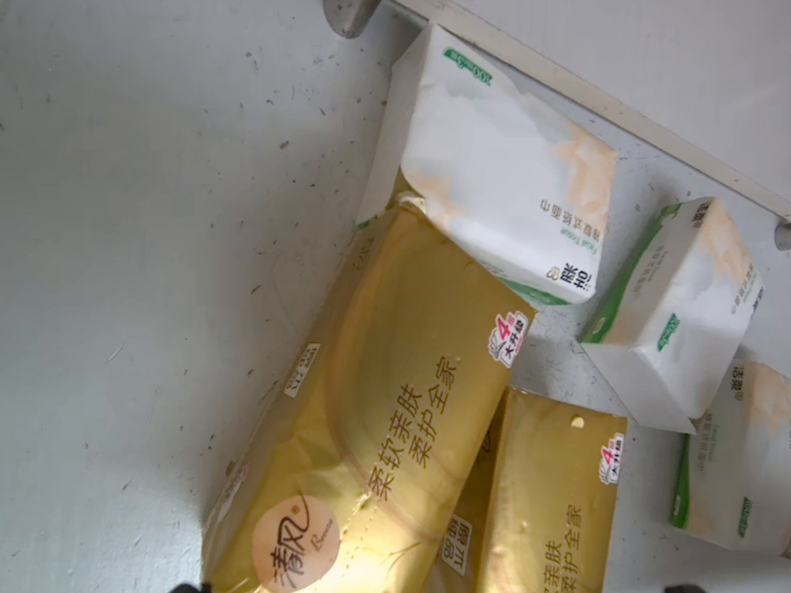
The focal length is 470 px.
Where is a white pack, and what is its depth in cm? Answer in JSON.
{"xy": [507, 174], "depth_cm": 23.3}
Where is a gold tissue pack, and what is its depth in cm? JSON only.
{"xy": [326, 524], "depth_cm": 17.0}
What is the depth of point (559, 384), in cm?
32.9
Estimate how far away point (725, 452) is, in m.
0.362
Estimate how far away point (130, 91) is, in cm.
20.4
